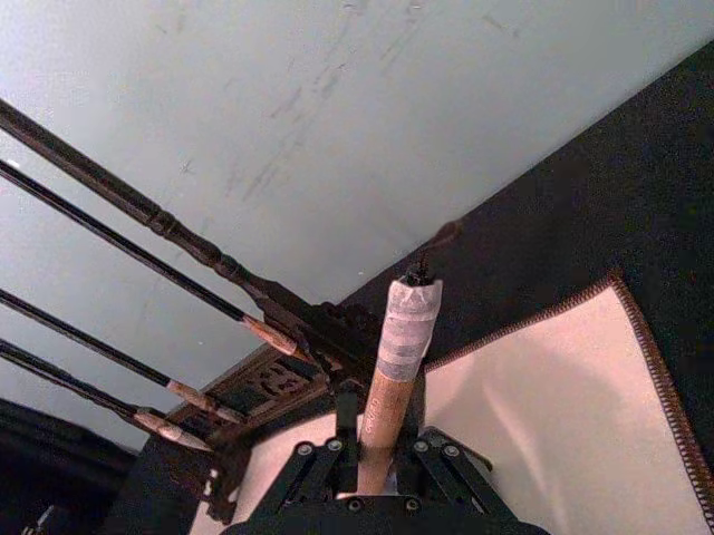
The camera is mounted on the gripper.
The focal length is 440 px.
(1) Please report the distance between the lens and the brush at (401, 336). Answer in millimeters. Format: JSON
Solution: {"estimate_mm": 134}
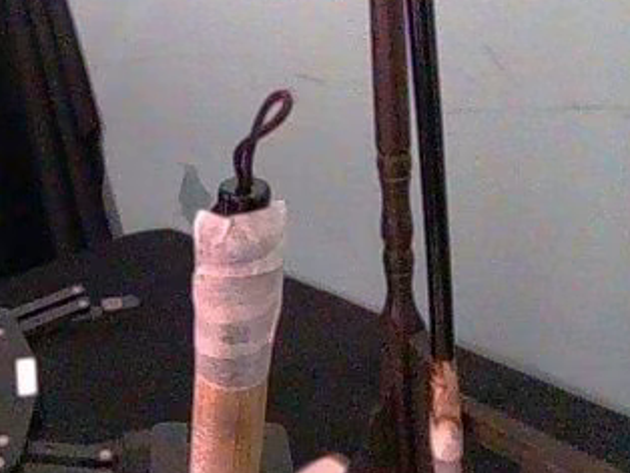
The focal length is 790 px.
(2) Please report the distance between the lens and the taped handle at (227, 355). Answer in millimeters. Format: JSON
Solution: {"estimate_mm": 121}
